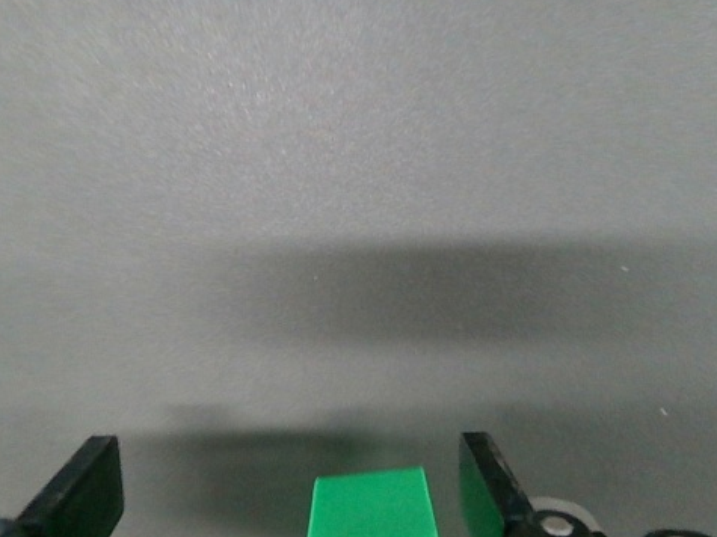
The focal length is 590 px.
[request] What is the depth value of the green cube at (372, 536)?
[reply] About 0.155 m.
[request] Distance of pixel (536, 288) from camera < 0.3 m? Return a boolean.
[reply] True
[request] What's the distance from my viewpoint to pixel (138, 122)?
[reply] About 0.163 m.
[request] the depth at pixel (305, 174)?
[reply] About 0.166 m.
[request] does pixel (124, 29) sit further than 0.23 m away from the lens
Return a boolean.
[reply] False
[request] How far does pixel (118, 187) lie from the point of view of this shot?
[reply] About 0.167 m.
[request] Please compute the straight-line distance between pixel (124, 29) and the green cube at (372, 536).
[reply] About 0.154 m.
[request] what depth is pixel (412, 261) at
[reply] About 0.171 m.
